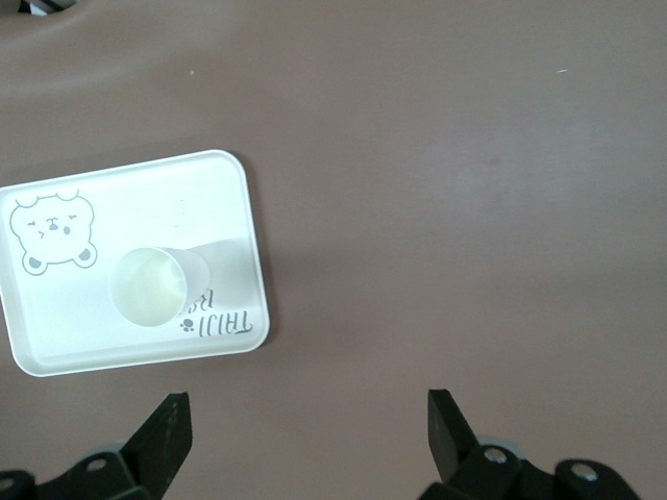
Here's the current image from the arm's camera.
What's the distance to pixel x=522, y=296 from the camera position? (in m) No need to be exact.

Approx. 0.42 metres

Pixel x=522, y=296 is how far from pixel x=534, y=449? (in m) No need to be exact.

Approx. 0.17 metres

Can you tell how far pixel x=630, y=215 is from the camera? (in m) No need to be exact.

Approx. 0.40 metres

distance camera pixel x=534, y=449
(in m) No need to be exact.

Approx. 0.43 metres

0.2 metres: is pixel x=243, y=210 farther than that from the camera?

Yes

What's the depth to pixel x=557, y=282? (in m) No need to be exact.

Approx. 0.41 metres

